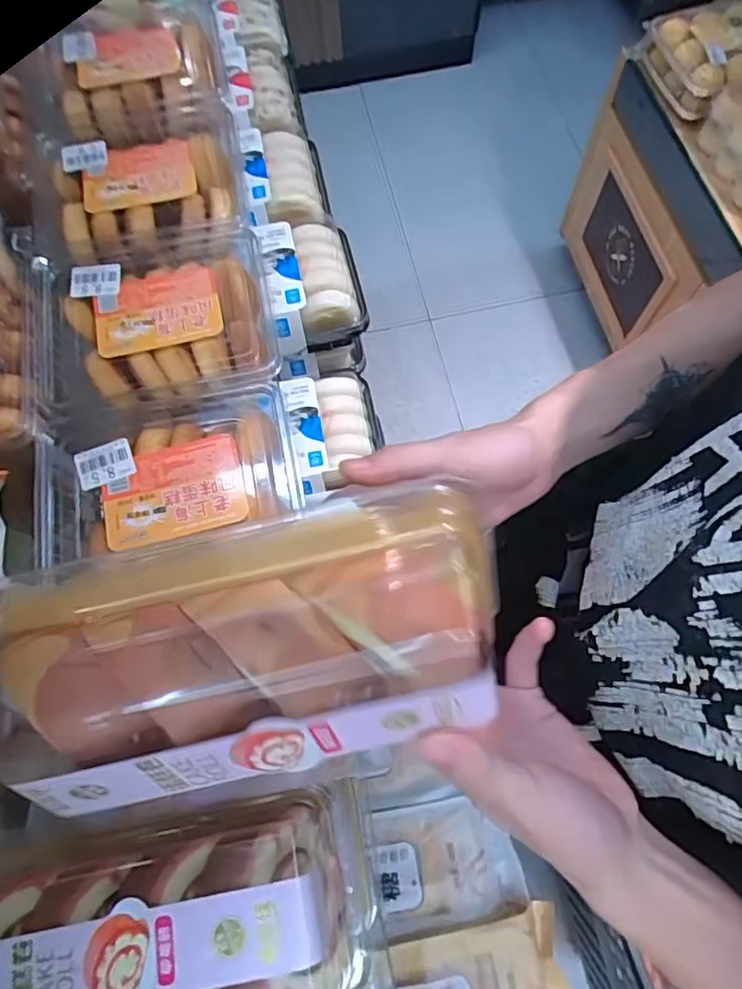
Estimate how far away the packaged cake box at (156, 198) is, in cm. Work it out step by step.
Edge pixels: (57, 198), (236, 198)
True span: about 16.1 cm
Span in pixels = 236 - 57 = 179 px
Focal length: about 580 px
Distance = focal length * true span / span in pixels = 580 * 16.1 / 179 = 52.2 cm
